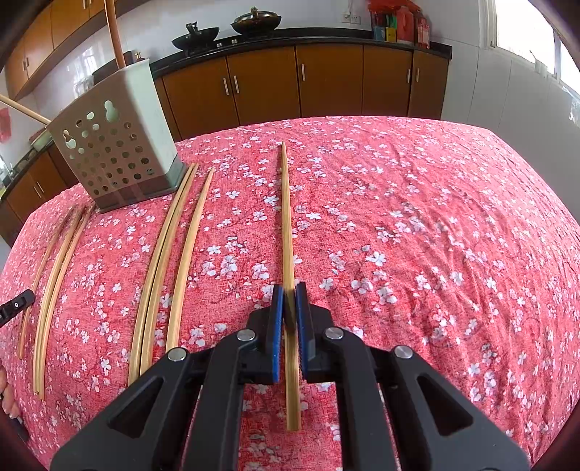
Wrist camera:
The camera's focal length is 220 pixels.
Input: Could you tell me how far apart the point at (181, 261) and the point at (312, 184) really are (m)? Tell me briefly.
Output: Just about 0.127 m.
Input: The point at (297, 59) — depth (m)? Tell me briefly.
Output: Depth: 0.954 m.
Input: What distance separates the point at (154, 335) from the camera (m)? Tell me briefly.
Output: 0.115 m or so.
